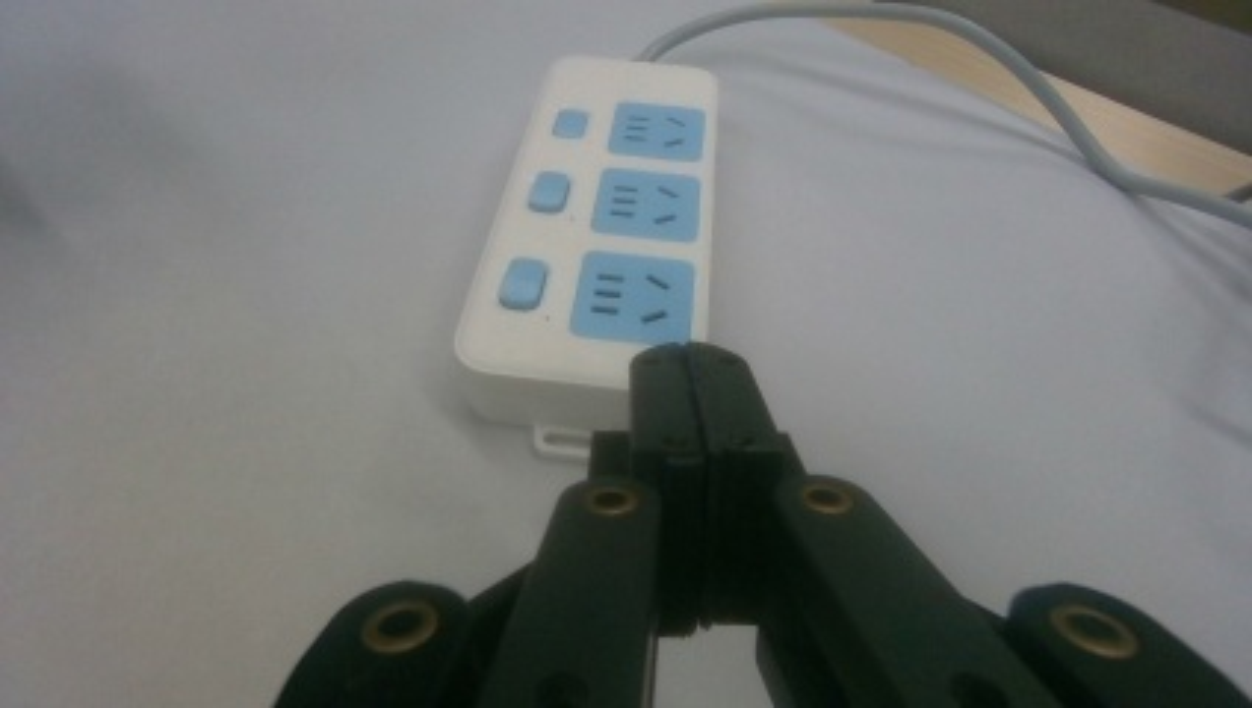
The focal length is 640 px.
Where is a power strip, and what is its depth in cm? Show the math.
Pixel: (589, 290)
Edges: (498, 218), (707, 292)
Apparent size = √((707 − 498)² + (292 − 218)²) = 222 px
Physical size ≈ 7.2 cm
Distance = focal length × physical size / apparent size = 640 × 7.2 / 222 = 20.8 cm
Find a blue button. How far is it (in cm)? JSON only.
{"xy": [524, 281], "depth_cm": 19.0}
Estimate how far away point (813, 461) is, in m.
0.195
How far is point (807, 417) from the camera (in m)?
0.205
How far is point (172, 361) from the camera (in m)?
0.205
